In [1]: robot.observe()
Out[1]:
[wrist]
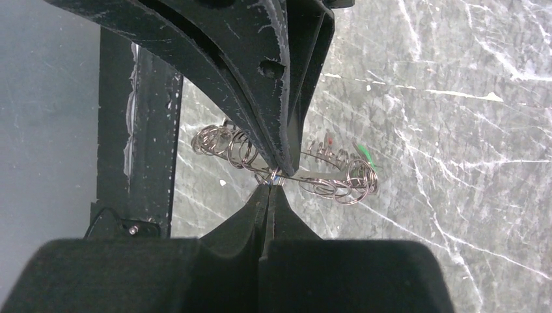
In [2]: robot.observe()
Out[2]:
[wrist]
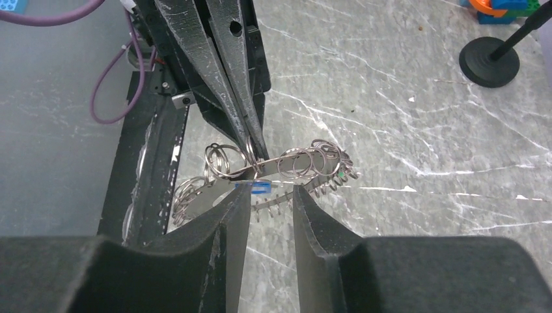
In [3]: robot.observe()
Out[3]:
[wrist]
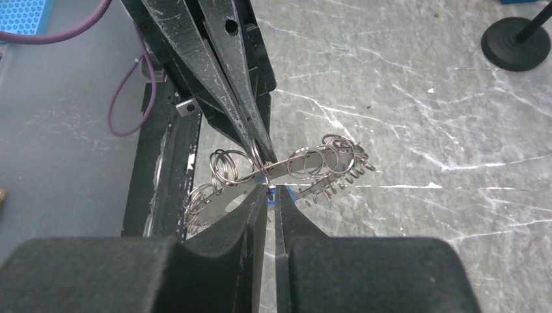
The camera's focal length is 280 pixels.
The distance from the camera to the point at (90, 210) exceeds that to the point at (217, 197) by 349 millimeters.
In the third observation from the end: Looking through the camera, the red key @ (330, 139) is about 396 millimeters away.
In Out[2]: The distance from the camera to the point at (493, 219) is 483 millimeters.
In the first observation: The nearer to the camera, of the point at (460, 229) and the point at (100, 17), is the point at (100, 17).
